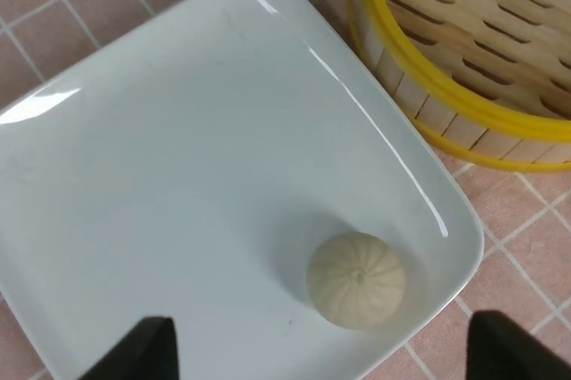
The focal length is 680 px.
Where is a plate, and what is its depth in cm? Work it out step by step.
Position in the image: (158, 184)
Endpoints: (34, 347), (391, 100)
Size in pixels = sqrt((391 - 34)**2 + (347 - 100)**2) = 434 px
Actual size ~ 25.0 cm
Depth = focal length * actual size / size in pixels = 680 * 25.0 / 434 = 39.2 cm
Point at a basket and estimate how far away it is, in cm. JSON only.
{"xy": [539, 56], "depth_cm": 41.6}
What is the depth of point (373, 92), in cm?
41.8
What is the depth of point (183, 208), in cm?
40.9
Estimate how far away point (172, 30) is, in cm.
43.4
